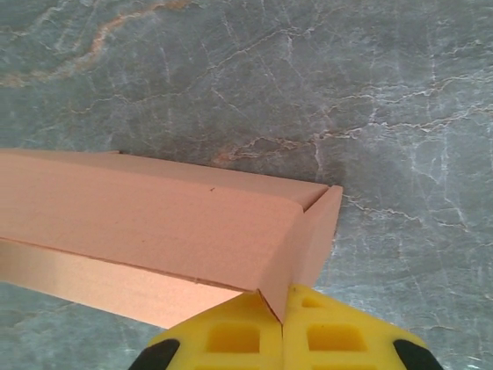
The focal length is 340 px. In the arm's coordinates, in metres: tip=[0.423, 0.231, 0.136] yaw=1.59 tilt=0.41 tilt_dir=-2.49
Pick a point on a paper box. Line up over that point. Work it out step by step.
Paper box: pixel (153, 241)
Going straight down, the gripper lands at: (333, 208)
Error right in the image ≈ -0.028 m
Error up in the image ≈ 0.021 m, ignoring height (the point only appears below the landing spot because of the viewpoint)
Image right, in the arm's axes = (cos(yaw), sin(yaw)) = (cos(1.59), sin(1.59)) = (-0.019, 1.000)
Image up, in the arm's axes = (-sin(yaw), cos(yaw)) = (-1.000, -0.019)
Move = error right · image right + error up · image up = -0.028 · (-0.019, 1.000) + 0.021 · (-1.000, -0.019) = (-0.020, -0.028) m
Target = tip + move = (0.423, 0.231) + (-0.020, -0.028) = (0.403, 0.203) m
Length of the move = √((-0.020)² + (-0.028)²) = 0.034 m
Lined up before the move (within 0.02 m)? 0.034 ≥ 0.02, so no
